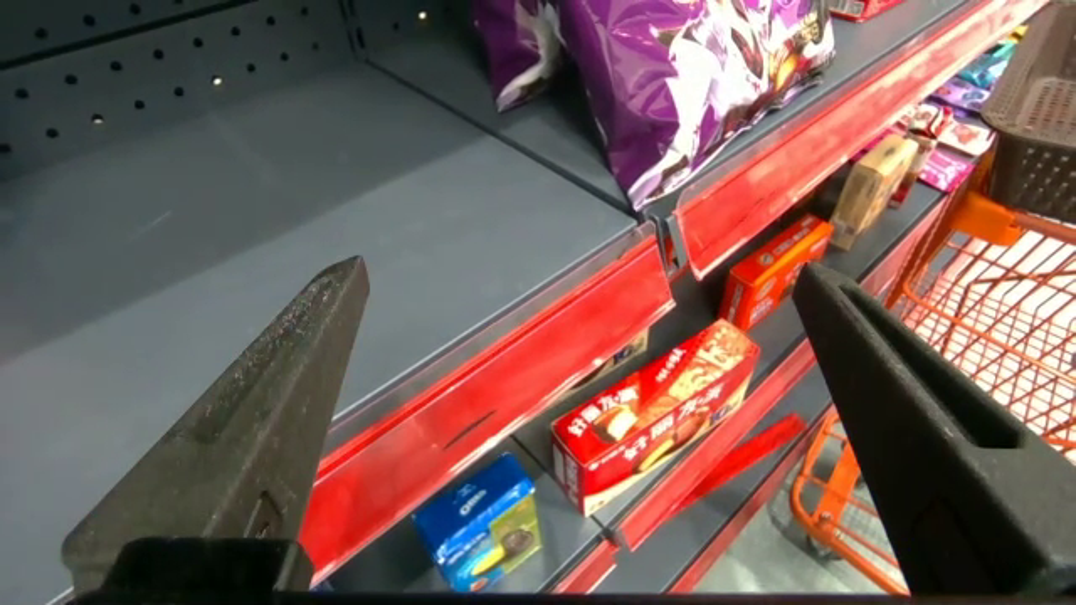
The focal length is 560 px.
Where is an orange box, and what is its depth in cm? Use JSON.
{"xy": [764, 274], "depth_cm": 70.1}
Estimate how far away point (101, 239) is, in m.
0.288
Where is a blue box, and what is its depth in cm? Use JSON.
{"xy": [476, 521], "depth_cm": 46.7}
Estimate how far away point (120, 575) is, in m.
0.062
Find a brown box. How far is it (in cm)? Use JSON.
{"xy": [880, 170], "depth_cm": 74.4}
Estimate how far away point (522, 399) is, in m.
0.244
